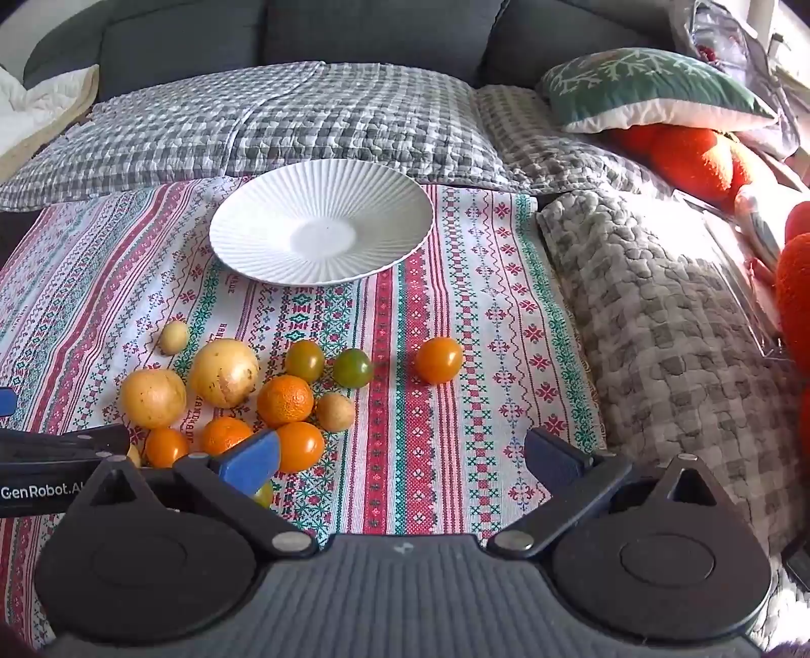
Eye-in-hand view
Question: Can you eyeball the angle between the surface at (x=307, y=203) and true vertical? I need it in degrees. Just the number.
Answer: 65

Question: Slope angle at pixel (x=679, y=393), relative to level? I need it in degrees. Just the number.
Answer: 33

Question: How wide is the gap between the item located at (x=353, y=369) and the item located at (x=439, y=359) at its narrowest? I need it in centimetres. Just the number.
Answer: 3

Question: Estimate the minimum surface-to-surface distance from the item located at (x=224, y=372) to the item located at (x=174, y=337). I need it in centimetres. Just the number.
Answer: 5

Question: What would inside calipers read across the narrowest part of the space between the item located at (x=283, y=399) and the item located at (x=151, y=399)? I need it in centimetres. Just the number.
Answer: 5

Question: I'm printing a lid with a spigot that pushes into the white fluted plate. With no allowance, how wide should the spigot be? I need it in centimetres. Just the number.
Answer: 20

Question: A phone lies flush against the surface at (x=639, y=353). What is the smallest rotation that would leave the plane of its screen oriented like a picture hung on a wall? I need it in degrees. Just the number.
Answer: 35

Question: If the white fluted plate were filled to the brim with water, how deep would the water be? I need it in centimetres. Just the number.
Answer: 3

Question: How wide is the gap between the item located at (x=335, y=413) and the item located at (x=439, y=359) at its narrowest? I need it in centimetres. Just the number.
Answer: 5

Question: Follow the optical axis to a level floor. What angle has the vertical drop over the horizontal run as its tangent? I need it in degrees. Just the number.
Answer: 51

